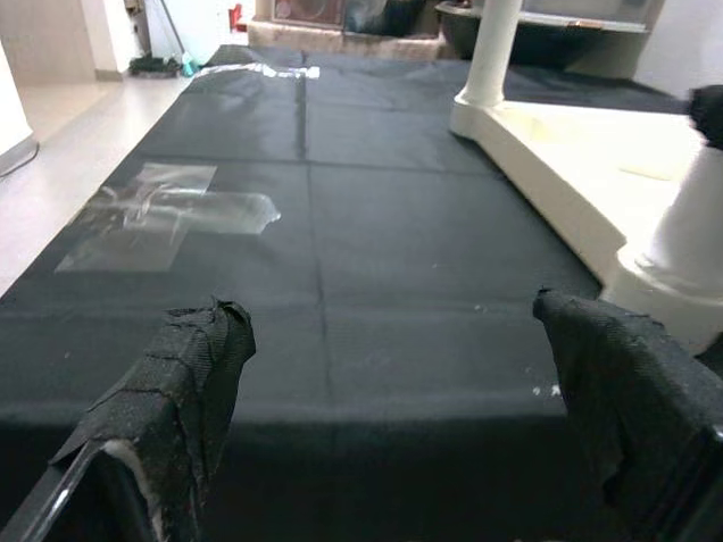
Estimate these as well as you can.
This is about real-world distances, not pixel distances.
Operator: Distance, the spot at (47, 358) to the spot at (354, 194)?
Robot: 8.3 inches.
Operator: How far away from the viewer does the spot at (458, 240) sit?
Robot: 11.5 inches.
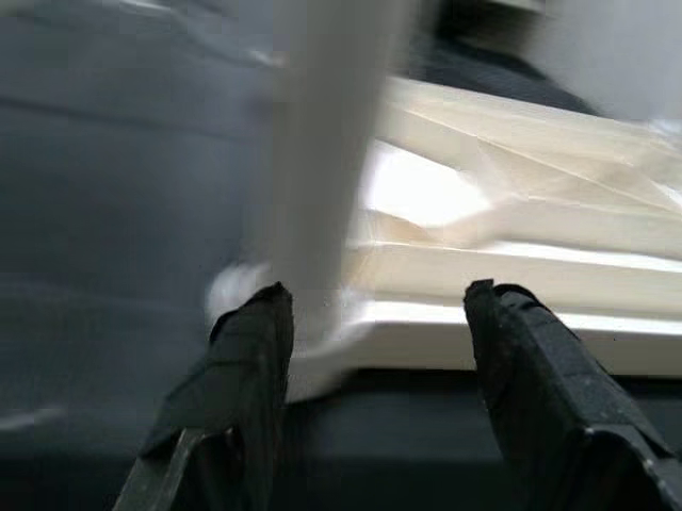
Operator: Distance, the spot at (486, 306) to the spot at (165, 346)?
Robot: 5.1 inches.
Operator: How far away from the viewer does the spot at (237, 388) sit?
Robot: 2.5 inches.
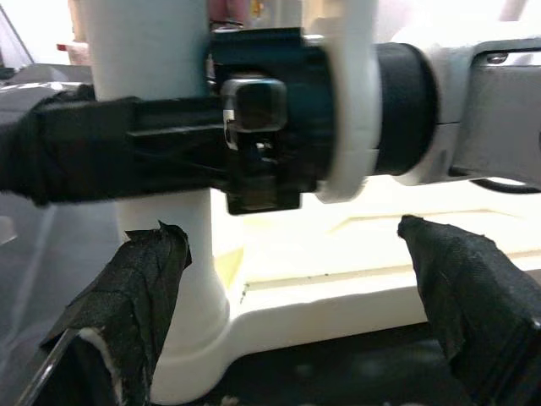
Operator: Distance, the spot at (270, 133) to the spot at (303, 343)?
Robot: 5.4 inches.
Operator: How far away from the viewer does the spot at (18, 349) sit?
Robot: 6.4 inches.
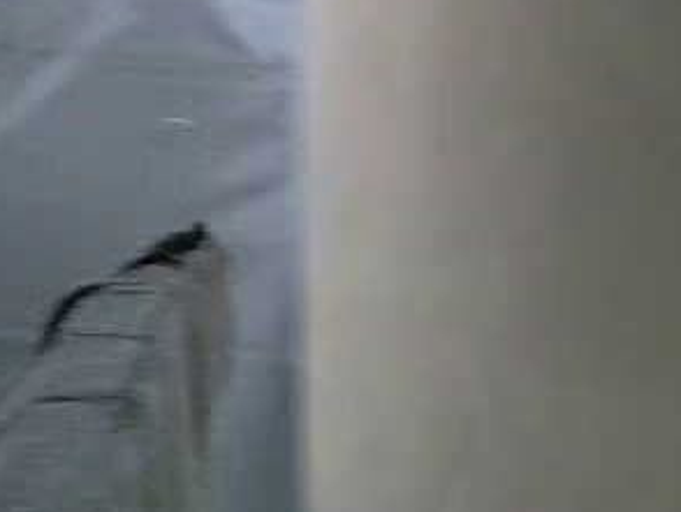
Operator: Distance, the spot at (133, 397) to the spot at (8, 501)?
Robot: 0.4 inches.
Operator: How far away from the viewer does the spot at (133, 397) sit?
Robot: 2.7 inches.
